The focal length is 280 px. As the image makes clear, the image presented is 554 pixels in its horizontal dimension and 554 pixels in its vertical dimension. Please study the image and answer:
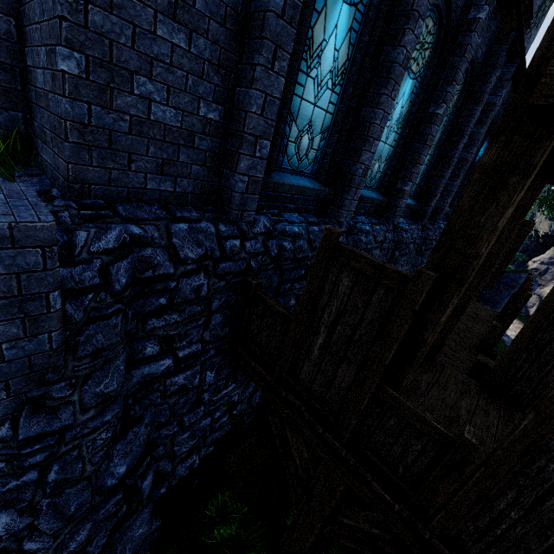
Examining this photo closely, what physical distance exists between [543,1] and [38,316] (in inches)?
1228

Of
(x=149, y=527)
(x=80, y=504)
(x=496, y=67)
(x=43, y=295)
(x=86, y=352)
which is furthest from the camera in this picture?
(x=496, y=67)

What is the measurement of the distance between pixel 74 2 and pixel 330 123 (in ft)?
12.9

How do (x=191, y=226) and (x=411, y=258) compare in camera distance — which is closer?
(x=191, y=226)

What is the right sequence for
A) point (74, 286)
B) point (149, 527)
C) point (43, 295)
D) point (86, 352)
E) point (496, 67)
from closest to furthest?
point (43, 295) → point (74, 286) → point (86, 352) → point (149, 527) → point (496, 67)

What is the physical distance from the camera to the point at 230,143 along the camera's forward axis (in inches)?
145

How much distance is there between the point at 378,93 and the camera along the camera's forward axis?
17.0 ft

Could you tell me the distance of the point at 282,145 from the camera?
15.0 ft

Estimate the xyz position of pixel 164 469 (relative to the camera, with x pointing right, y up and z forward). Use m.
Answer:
(-1.64, -2.82, 4.06)

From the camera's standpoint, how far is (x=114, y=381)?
114 inches

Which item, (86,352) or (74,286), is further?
(86,352)

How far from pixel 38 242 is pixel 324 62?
4.68 metres

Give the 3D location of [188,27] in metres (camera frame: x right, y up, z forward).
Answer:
(-0.92, 2.59, 2.88)

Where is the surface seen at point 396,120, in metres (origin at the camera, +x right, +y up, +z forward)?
(2.88, 3.78, 6.70)

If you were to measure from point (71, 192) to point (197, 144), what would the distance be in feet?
5.01

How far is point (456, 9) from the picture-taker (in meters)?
6.17

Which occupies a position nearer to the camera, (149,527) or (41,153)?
(41,153)

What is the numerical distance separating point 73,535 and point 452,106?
40.7 feet

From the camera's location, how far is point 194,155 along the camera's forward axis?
3.55 metres

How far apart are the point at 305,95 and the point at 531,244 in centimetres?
4317

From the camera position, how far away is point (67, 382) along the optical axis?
2.51 metres

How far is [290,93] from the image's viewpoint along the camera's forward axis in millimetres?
4117

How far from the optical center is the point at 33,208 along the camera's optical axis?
2043 millimetres
